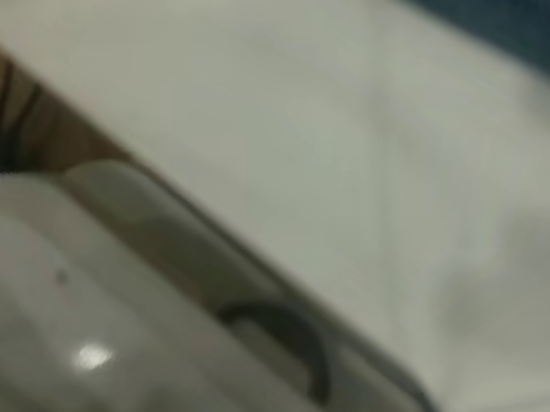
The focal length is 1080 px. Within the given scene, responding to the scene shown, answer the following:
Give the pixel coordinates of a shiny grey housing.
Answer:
(93, 382)

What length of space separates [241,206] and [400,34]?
0.292ft

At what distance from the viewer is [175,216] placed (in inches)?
16.85

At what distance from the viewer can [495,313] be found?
40.4cm

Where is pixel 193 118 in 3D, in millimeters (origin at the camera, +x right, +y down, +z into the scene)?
(-31, -34, 420)

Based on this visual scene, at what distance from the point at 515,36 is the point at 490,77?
0.066ft

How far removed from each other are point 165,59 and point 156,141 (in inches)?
1.26

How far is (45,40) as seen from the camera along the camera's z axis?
0.43 meters

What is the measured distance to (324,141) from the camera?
0.41m

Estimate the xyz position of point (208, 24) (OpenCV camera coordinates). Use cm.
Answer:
(-2.5, -6.9, 41.4)

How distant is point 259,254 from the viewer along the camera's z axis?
1.384ft

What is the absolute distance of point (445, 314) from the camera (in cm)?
40.8

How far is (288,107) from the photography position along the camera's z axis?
0.41 metres

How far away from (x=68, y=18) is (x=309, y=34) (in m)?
0.10

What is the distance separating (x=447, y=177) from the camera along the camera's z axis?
40.1 cm
